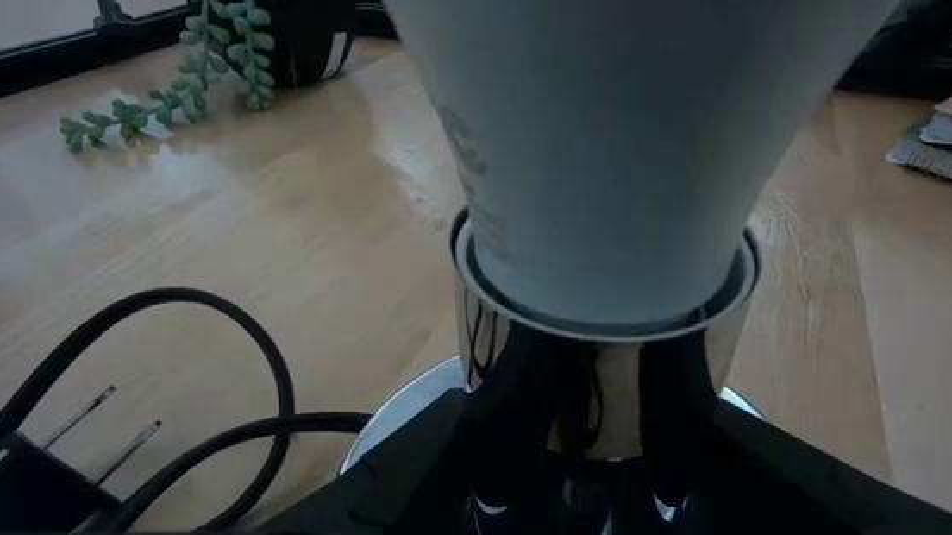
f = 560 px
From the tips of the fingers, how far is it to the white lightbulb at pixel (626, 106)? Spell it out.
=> seven centimetres
